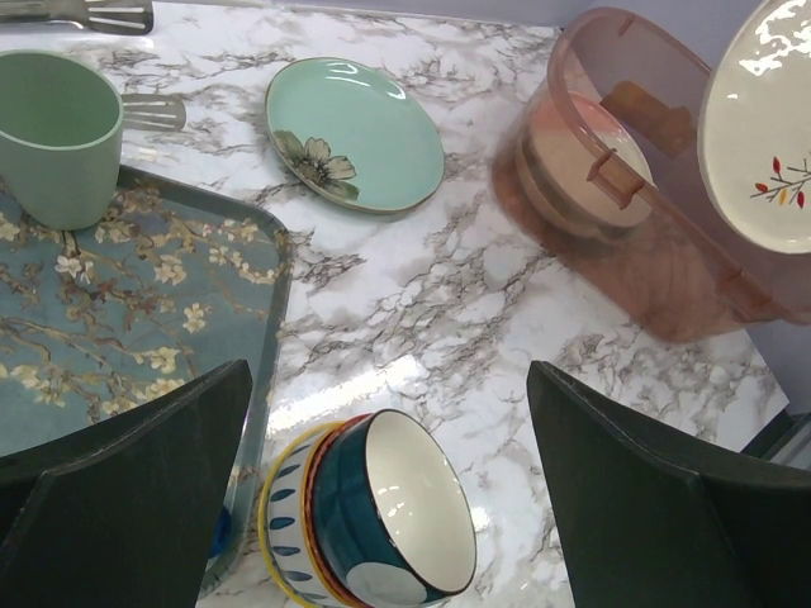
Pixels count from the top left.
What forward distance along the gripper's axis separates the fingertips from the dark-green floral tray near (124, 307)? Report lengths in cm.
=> 15.6 centimetres.
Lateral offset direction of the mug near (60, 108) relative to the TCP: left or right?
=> Left.
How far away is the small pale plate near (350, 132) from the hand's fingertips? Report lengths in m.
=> 0.444 metres.
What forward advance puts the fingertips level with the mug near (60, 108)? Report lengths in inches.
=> 9.3 inches.
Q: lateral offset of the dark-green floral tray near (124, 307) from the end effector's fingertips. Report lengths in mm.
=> 205 millimetres left.
